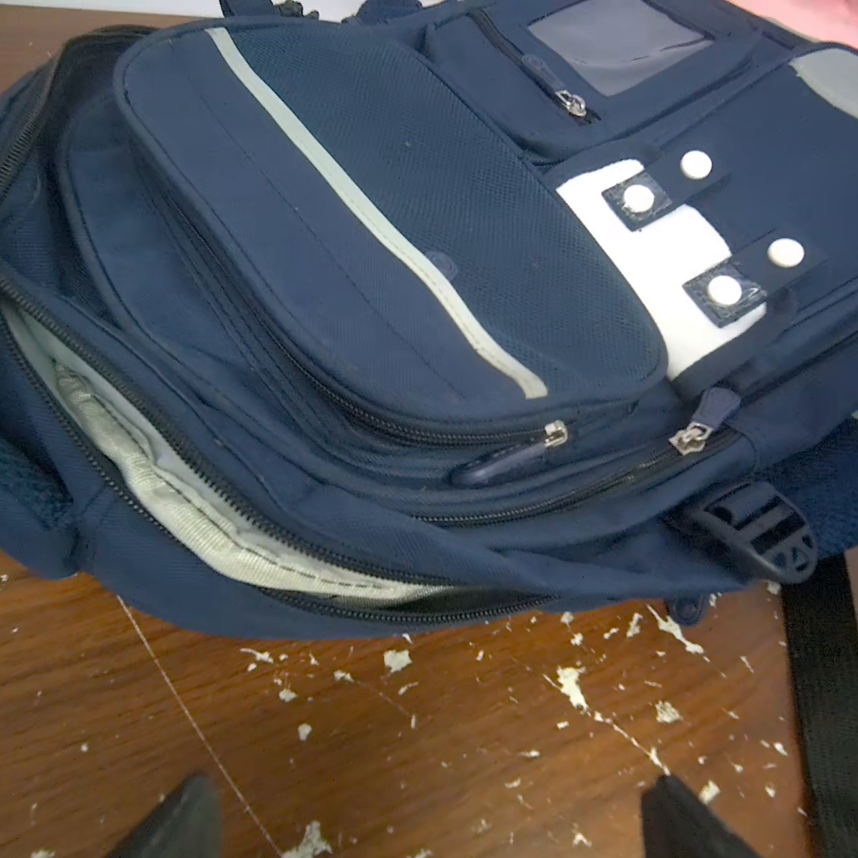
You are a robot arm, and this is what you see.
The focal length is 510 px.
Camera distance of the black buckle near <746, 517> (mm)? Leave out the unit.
173
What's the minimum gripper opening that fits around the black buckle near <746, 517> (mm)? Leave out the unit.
28
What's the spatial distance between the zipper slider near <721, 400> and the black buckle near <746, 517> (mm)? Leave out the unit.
39
